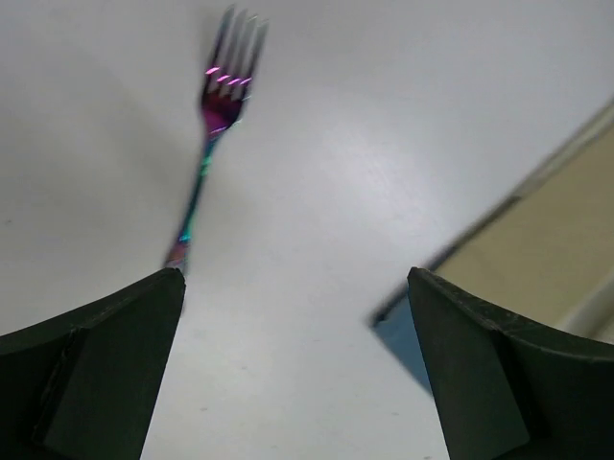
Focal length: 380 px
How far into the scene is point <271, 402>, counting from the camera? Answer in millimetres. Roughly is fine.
298 mm, roughly.
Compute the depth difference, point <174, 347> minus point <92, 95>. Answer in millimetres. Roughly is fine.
Around 52 mm, I think.
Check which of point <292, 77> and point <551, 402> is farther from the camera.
The farther one is point <292, 77>.
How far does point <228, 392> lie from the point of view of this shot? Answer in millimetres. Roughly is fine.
It's 287 mm away.
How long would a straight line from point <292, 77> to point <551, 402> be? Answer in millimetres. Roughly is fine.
~223 mm
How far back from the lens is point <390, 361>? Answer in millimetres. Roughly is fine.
314 mm, roughly.
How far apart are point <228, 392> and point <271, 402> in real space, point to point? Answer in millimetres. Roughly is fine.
It's about 36 mm.
